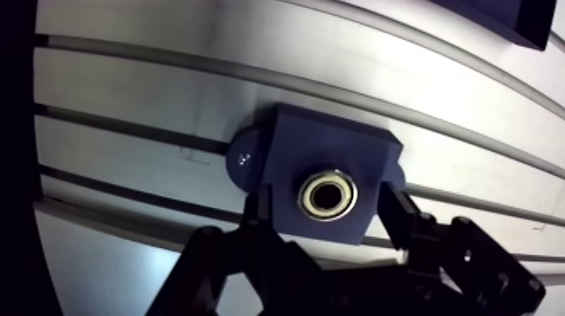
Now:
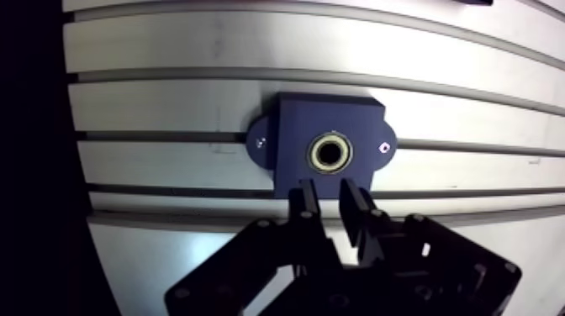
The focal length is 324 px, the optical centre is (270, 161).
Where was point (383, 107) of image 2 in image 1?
[400, 145]
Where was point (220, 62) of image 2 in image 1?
[212, 52]
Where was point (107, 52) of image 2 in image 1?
[83, 16]
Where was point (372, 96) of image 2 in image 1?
[387, 128]
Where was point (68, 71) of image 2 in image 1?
[37, 31]
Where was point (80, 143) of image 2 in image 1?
[37, 117]
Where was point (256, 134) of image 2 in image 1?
[240, 147]
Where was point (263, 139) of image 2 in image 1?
[248, 156]
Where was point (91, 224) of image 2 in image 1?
[37, 211]
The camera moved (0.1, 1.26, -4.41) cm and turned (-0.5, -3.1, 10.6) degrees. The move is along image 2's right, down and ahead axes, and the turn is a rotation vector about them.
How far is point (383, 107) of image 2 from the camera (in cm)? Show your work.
Same point in image 1: (400, 145)
Lens distortion: too large to triangulate
Depth by eye ≈ 21.6 cm
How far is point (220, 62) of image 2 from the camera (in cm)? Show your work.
Same point in image 1: (212, 52)
Lens distortion: too large to triangulate
Depth by eye ≈ 22.0 cm
